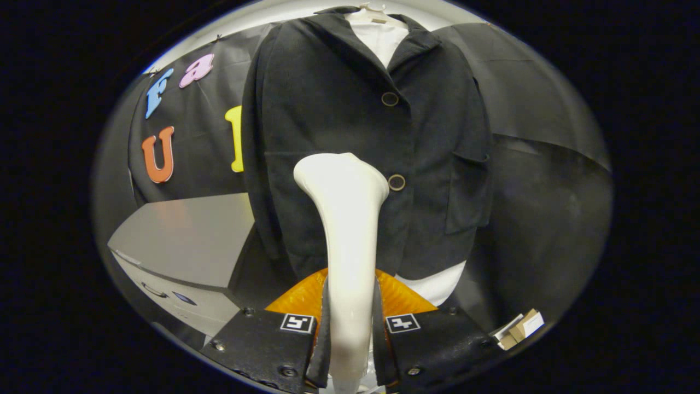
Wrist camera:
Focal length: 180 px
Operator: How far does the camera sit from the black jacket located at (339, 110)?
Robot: Approximately 18.5 centimeters.
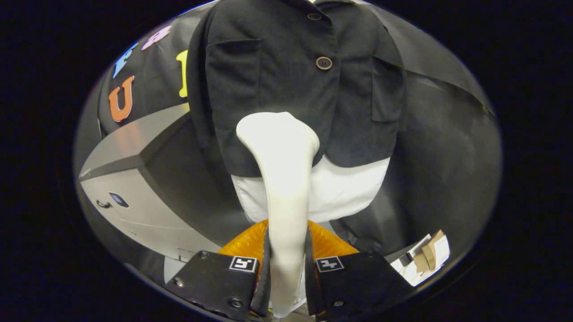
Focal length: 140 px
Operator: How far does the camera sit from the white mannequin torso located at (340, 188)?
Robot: Approximately 24.9 centimeters.
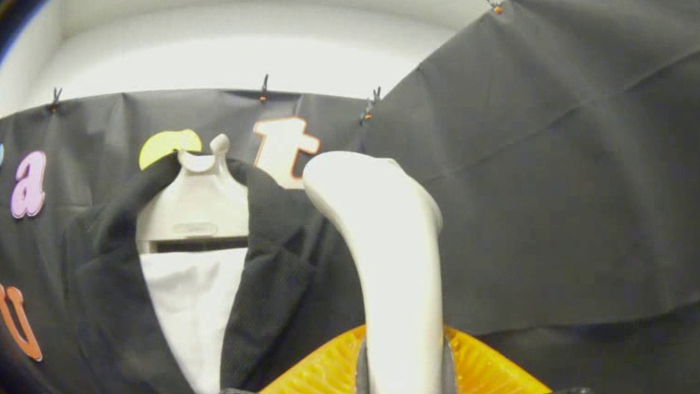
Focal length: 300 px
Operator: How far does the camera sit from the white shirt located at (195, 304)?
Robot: Approximately 23.1 centimeters.
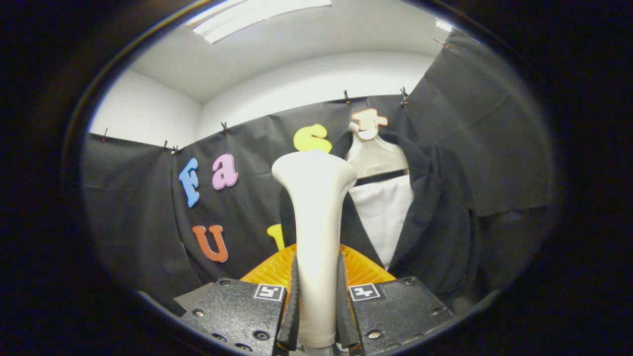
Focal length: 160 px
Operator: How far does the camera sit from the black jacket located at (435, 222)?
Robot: Approximately 21.8 centimeters.
